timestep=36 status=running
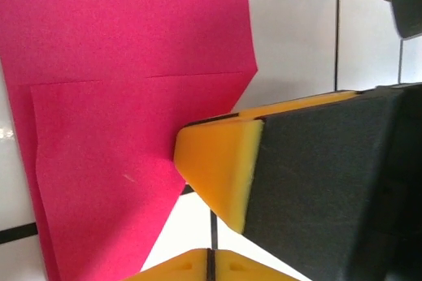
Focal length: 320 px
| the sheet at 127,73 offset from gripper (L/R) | 28 millimeters to the left |
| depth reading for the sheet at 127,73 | 107 millimeters |
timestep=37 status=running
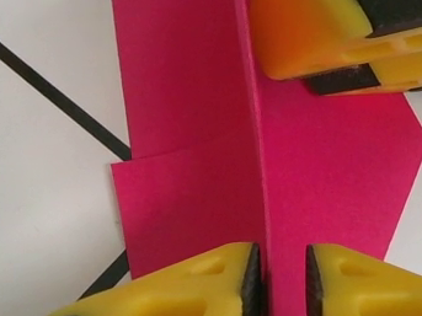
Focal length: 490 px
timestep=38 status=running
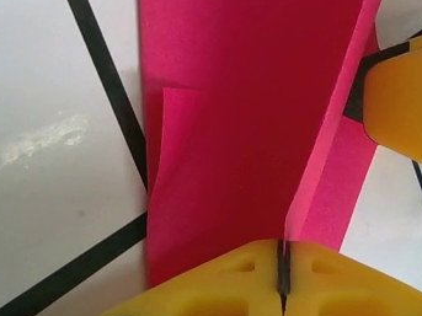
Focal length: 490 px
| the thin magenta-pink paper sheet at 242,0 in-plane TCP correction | 9 millimeters to the left, 41 millimeters up |
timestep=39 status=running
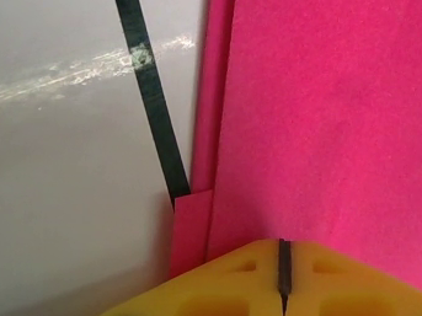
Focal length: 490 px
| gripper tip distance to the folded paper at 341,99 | 38 millimeters |
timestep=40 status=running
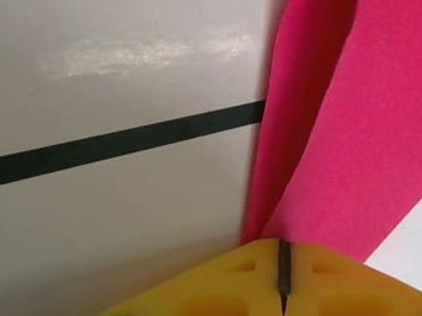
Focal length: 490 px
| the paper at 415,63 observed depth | 114 millimeters |
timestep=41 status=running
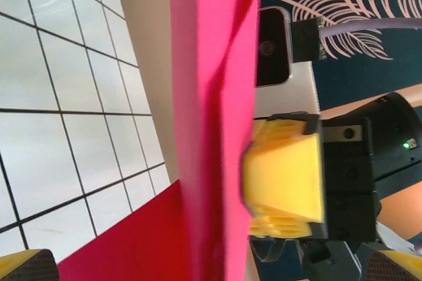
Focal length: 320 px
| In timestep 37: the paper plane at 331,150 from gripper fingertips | 57 millimeters |
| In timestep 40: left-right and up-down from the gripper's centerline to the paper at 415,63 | 31 millimeters to the right, 27 millimeters up |
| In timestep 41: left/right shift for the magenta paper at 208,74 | 1 millimeter to the left |
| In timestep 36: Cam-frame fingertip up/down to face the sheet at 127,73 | Up |
